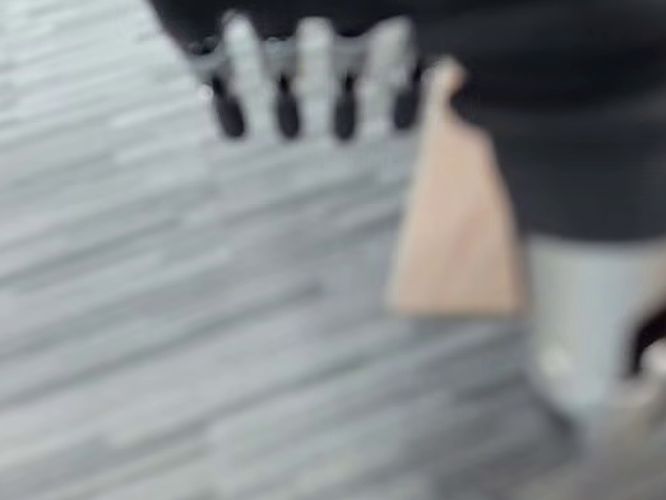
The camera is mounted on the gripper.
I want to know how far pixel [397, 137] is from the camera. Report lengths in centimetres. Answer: about 62.7 centimetres
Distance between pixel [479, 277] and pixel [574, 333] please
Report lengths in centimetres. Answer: about 26.7 centimetres
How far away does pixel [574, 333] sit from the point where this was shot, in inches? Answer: about 4.4 inches
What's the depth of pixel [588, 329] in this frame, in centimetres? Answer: about 11.0 centimetres
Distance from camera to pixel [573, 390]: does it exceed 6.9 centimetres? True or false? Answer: true
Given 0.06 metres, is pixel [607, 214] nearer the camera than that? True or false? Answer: false
